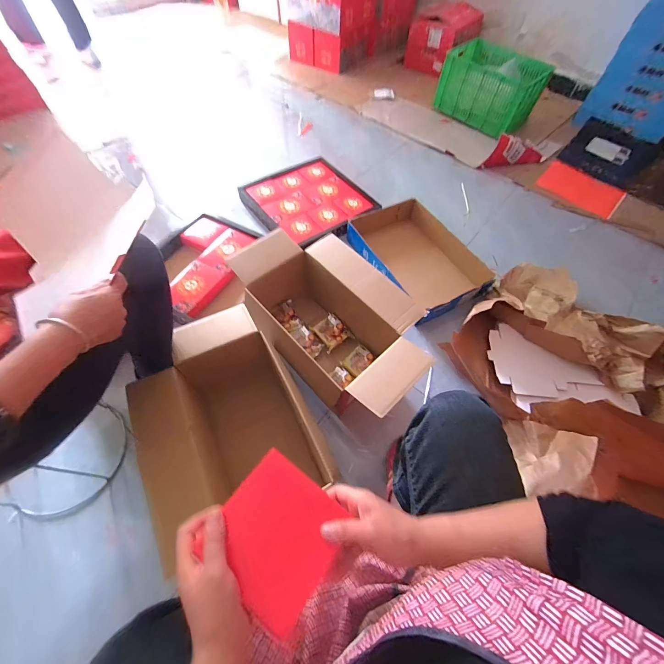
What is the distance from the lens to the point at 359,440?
0.857m

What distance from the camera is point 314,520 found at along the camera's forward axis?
0.369 m

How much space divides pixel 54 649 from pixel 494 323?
131.2 centimetres

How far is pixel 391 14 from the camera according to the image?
2055mm

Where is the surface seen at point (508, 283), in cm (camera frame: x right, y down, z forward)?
(65.8, -18.2, 114.6)

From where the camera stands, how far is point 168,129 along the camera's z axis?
2.159 m

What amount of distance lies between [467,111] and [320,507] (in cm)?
211.8

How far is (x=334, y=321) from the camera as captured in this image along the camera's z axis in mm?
987

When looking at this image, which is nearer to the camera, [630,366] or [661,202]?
[630,366]

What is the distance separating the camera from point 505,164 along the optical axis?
1521 mm

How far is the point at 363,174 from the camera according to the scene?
1554 mm

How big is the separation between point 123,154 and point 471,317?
1695 millimetres

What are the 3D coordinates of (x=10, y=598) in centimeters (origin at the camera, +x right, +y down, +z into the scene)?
(-66.6, 55.2, 63.5)

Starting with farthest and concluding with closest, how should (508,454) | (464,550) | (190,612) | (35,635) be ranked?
(35,635)
(508,454)
(464,550)
(190,612)

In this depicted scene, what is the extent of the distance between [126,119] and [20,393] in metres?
2.504

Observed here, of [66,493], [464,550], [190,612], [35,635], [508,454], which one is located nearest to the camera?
[190,612]

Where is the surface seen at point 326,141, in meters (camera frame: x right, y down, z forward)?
(-0.034, -1.124, 1.814)

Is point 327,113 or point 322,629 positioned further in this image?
point 327,113

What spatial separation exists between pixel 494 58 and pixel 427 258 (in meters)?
1.318

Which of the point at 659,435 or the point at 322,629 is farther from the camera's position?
the point at 659,435

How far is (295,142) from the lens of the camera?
75.72 inches

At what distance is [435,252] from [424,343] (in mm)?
433

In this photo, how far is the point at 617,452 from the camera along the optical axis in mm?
736
